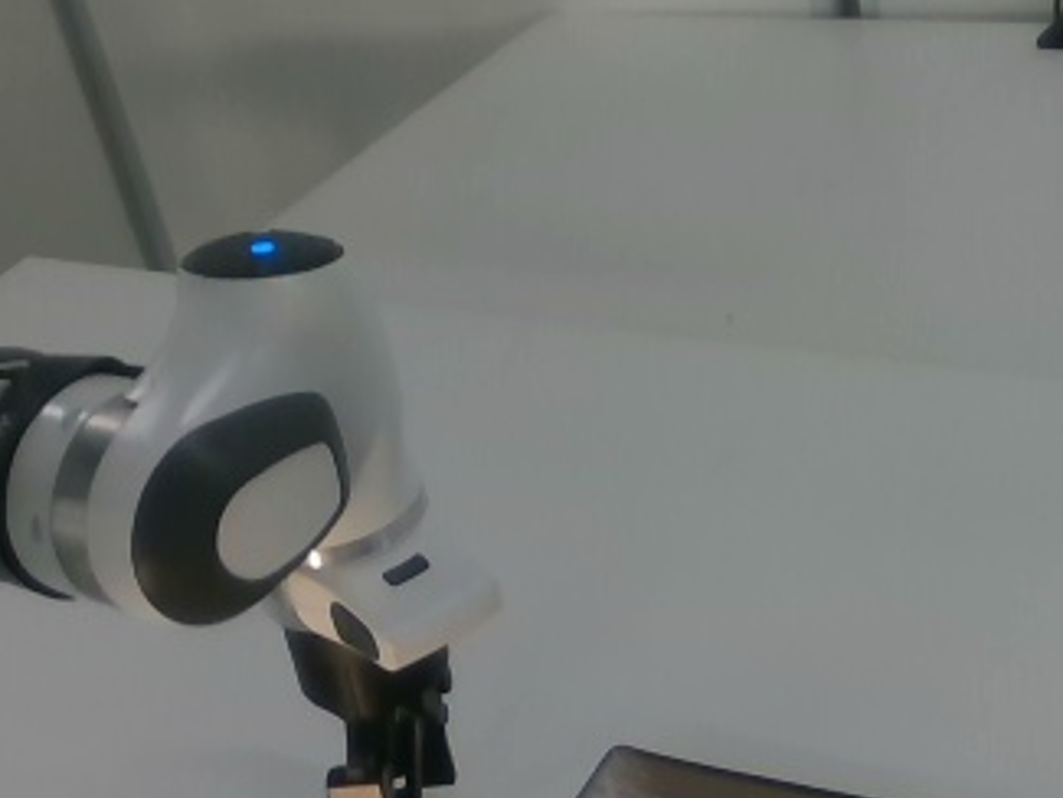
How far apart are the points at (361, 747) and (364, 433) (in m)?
0.17
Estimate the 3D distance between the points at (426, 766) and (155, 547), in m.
0.32
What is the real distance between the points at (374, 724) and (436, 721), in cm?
9.6
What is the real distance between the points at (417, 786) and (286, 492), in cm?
21.5
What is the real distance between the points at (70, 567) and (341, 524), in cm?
12.4
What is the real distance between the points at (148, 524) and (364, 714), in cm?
19.8
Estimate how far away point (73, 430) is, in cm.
80.6
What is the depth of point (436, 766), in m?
1.06
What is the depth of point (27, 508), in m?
0.81
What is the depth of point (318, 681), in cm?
93.8
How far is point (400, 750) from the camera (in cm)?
96.7
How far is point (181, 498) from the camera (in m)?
0.78
